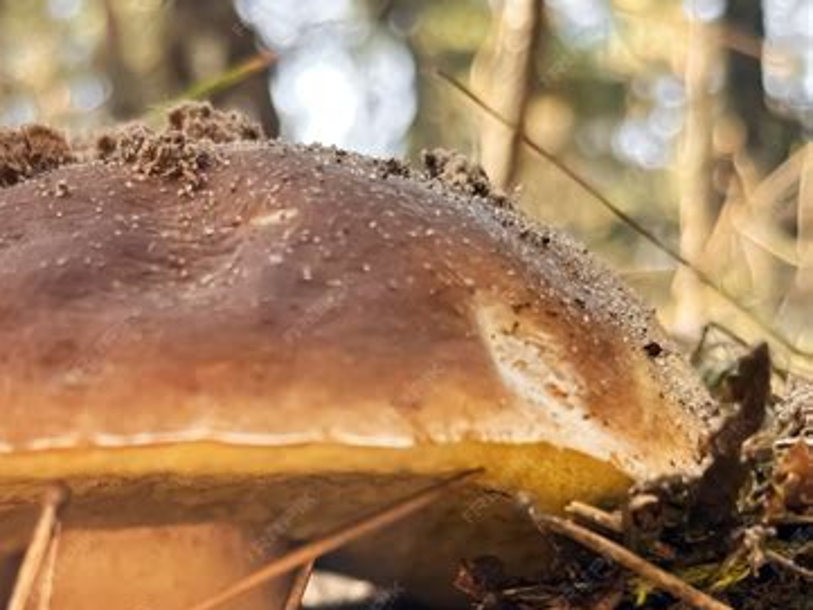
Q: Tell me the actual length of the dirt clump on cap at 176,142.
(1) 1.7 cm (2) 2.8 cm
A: (1) 1.7 cm
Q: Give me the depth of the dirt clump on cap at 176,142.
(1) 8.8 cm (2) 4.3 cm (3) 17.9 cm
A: (3) 17.9 cm
